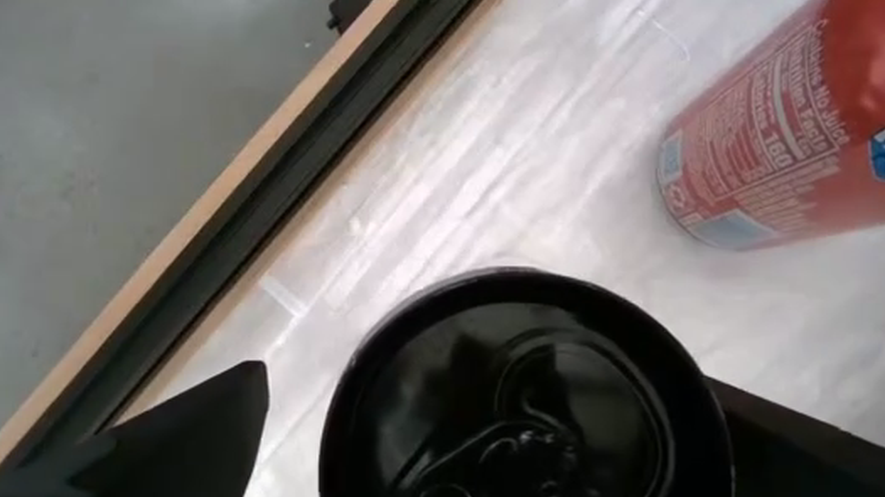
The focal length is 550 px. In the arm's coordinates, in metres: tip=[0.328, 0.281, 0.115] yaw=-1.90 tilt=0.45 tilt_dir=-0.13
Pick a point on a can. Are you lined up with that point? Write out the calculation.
Can: at (798, 149)
Going straight down, the gripper lands at: (451, 384)
Offset right in the picture: about 0.088 m
Offset up in the picture: about 0.057 m
Picture right, in the arm's axes = (cos(yaw), sin(yaw)) = (cos(-1.90), sin(-1.90)) = (-0.323, -0.946)
Picture up, in the arm's axes = (-sin(yaw), cos(yaw)) = (0.946, -0.323)
Move = offset right * picture right + offset up * picture up = 0.088 * (-0.323, -0.946) + 0.057 * (0.946, -0.323) = (0.025, -0.102) m
New position = tip + move = (0.328, 0.281) + (0.025, -0.102) = (0.353, 0.179) m
Distance to move = sqrt(0.025^2 + (-0.102)^2) = 0.105 m
Lined up (within 0.02 m)? 0.105 >= 0.02, so no
